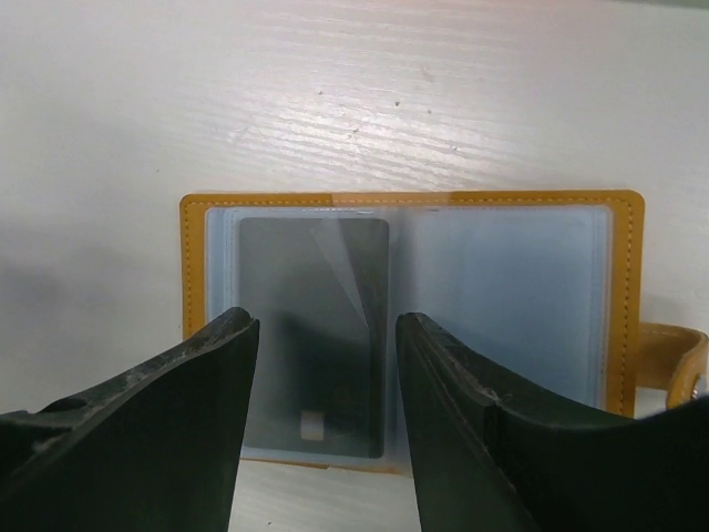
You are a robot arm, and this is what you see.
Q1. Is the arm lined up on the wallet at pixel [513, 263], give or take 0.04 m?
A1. no

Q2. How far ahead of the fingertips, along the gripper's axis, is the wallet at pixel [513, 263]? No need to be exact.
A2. ~0.02 m

